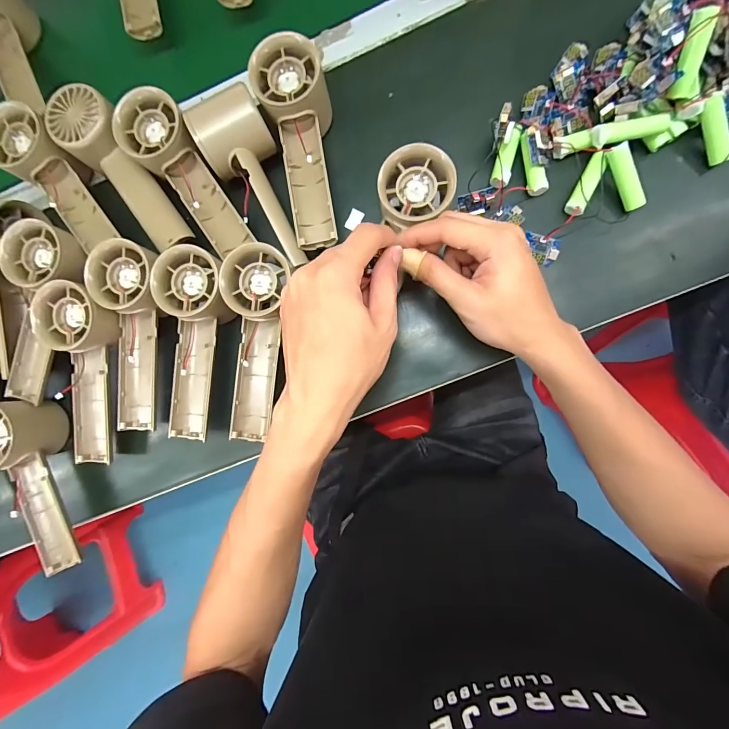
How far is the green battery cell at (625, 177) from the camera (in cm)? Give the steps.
Endpoints: (615, 145), (635, 210)
Actual size: about 5.3 cm
Size in the image = sqrt((635 - 615)^2 + (210 - 145)^2) = 68 px
Focal length: about 360 px
Depth = focal length * actual size / size in the image = 360 * 5.3 / 68 = 28.1 cm
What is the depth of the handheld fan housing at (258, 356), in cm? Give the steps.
Endpoints: (258, 241), (233, 439)
Actual size: about 16.5 cm
Size in the image = sqrt((258 - 233)^2 + (439 - 241)^2) = 200 px
Depth = focal length * actual size / size in the image = 360 * 16.5 / 200 = 29.7 cm
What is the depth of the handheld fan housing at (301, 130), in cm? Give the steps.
Endpoints: (278, 32), (326, 247)
Actual size: about 18.7 cm
Size in the image = sqrt((326 - 278)^2 + (247 - 32)^2) = 220 px
Depth = focal length * actual size / size in the image = 360 * 18.7 / 220 = 30.6 cm
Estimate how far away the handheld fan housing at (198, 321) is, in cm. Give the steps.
Endpoints: (178, 243), (203, 441)
Actual size: about 16.8 cm
Size in the image = sqrt((203 - 178)^2 + (441 - 243)^2) = 200 px
Depth = focal length * actual size / size in the image = 360 * 16.8 / 200 = 30.2 cm
